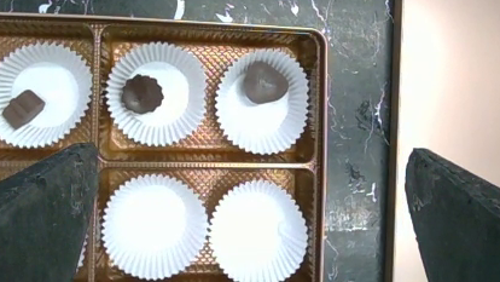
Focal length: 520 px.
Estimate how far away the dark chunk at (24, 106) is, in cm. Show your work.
Physical span ≈ 2.7 cm
Opposite edges: (8, 123), (36, 95)
Span in pixels = √((36 - 8)² + (123 - 95)²) = 40 px
Depth = focal length × physical span / span in pixels = 520 × 2.7 / 40 = 35.1 cm
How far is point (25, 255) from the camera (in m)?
0.105
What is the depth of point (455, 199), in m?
0.113
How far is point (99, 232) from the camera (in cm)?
36.6
